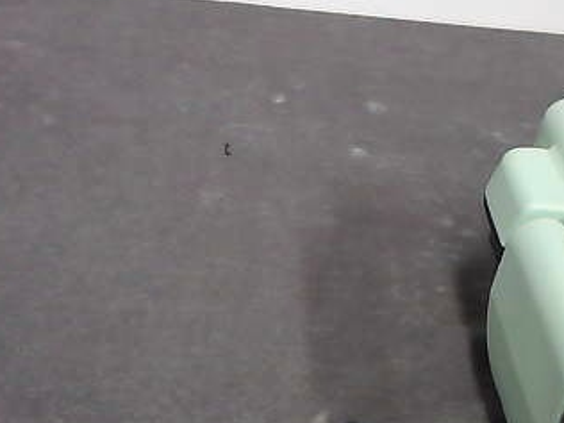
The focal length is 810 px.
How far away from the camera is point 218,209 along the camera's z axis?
403 mm

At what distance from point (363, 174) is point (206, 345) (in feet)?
0.559

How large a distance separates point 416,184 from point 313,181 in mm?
57

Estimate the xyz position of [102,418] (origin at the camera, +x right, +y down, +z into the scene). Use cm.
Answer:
(-6.1, 7.1, 27.8)

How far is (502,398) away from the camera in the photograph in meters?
0.280

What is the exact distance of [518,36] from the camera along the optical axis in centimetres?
68.9

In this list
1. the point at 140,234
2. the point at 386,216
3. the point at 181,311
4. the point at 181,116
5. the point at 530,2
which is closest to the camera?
the point at 181,311

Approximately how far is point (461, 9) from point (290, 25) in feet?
0.501

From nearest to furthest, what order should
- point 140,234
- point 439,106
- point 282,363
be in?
point 282,363
point 140,234
point 439,106

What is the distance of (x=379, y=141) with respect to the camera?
48.5cm

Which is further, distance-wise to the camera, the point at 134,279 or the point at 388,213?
the point at 388,213

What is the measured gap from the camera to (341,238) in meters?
0.389

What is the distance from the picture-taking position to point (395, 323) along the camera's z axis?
335 mm

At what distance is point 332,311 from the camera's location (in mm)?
339

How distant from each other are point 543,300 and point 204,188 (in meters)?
0.218

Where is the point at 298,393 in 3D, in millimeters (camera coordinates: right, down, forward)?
(6, 67, 295)

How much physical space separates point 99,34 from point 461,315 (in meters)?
0.375

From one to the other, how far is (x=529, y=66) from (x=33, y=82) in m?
0.361

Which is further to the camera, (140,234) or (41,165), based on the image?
(41,165)

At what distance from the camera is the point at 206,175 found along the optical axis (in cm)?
43.1

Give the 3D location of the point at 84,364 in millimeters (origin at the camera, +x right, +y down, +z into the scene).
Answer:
(-72, 56, 300)

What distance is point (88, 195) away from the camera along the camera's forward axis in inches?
15.93

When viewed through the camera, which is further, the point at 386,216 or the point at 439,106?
the point at 439,106
